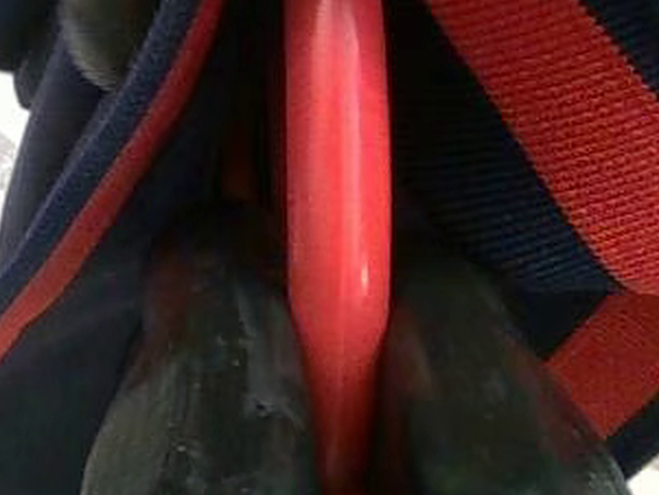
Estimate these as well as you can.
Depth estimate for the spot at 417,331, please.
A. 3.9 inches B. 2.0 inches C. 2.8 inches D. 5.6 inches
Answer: C. 2.8 inches
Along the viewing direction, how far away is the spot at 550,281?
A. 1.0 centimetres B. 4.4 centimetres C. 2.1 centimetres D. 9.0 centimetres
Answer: D. 9.0 centimetres
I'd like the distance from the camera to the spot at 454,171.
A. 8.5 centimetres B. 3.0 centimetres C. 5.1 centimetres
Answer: A. 8.5 centimetres
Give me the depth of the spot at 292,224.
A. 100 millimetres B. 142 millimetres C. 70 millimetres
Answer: C. 70 millimetres
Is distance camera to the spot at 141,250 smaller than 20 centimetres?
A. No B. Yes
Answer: B. Yes
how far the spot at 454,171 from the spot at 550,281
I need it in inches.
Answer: 0.6 inches.
